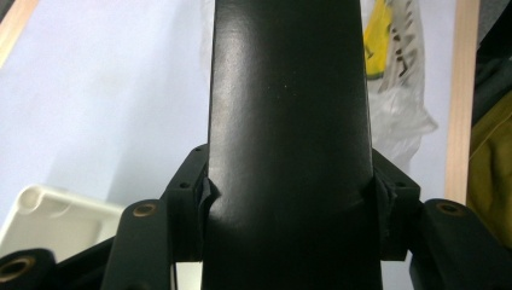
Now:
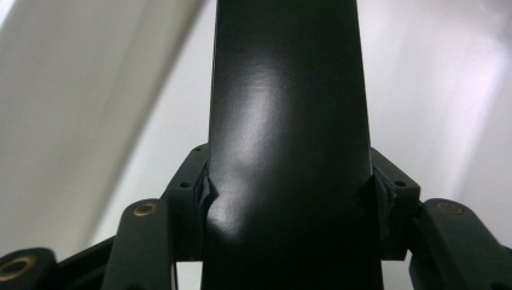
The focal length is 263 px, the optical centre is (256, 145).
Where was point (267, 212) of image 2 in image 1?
moved
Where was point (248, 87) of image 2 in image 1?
moved
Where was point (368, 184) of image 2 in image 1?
on the gripper
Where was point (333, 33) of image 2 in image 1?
moved
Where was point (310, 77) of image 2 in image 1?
moved
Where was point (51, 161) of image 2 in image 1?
out of view
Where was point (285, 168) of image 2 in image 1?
moved
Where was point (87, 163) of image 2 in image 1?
out of view
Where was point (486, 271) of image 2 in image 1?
on the gripper
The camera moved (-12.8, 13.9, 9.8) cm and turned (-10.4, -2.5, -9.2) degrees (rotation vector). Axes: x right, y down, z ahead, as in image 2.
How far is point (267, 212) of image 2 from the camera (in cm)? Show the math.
Same point in image 1: it moved, so can't triangulate
Depth: about 7.8 cm
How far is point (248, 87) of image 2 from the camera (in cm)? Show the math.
Same point in image 1: it moved, so can't triangulate
Depth: about 8.7 cm
